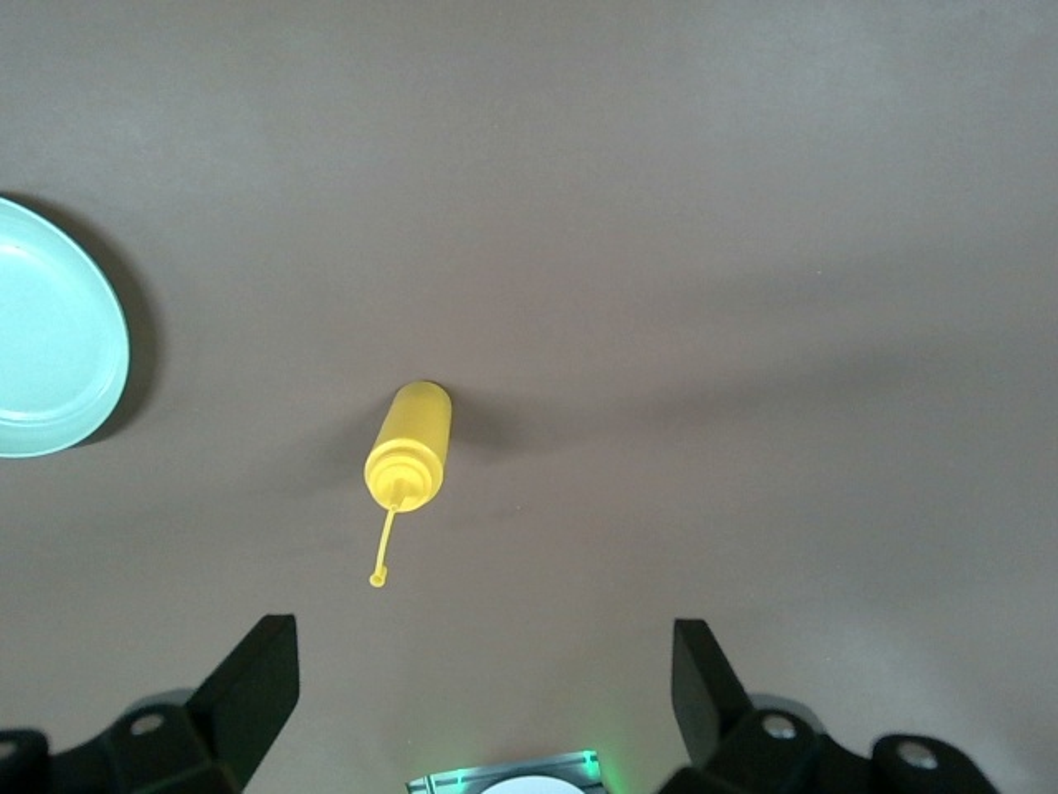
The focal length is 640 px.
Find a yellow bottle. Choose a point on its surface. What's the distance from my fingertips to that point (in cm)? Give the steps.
Where the fingertips would meet: pixel (490, 632), depth ≈ 16.4 cm
Yellow bottle: pixel (405, 462), depth ≈ 37.7 cm
Ahead = object depth − fingertip depth = 37.7 − 16.4 = 21.3 cm
Right of the fingertips ≈ -6.4 cm
Down from the fingertips ≈ -2.3 cm
Total distance = √(ahead² + right² + down²) = √(21.3² + (-6.4)² + (-2.3)²) = 22.4 cm
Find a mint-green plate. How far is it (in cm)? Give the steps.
Pixel: (63, 334)
Edge pixels: (64, 234), (64, 447)
Apparent size = 447 − 234 = 213 px
Actual size ≈ 16.3 cm
Distance from the camera = focal length × actual size ÷ apparent size = 640 × 16.3 ÷ 213 = 49.0 cm
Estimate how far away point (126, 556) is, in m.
0.55
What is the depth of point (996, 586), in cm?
62.0
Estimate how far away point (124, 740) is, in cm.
10.1
